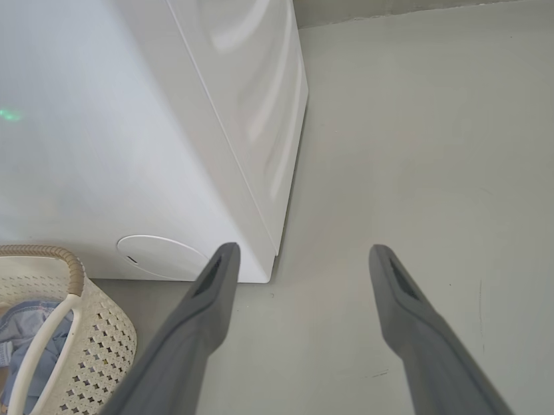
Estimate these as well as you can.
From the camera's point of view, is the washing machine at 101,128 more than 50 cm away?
No.
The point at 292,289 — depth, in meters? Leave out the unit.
0.383
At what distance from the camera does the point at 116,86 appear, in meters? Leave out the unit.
0.188
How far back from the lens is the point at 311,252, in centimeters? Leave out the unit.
40.7
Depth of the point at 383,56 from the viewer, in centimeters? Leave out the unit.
64.8
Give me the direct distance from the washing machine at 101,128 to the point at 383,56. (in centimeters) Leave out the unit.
59.7
